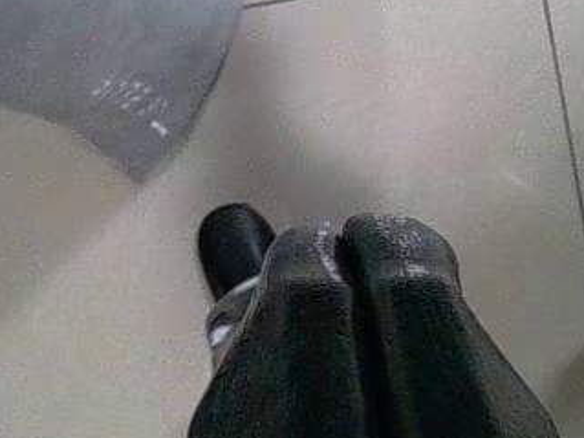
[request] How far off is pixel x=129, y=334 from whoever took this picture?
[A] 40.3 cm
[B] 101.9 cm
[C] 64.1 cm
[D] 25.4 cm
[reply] [C]
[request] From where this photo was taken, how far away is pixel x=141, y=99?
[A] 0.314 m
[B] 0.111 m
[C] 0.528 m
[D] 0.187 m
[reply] [C]
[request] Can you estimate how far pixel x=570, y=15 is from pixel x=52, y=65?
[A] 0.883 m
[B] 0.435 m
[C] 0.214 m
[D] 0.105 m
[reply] [B]
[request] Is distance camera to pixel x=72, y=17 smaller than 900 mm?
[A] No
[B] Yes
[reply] [B]
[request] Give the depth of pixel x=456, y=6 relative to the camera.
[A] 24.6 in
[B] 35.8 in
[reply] [A]
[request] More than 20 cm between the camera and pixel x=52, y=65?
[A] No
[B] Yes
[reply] [B]
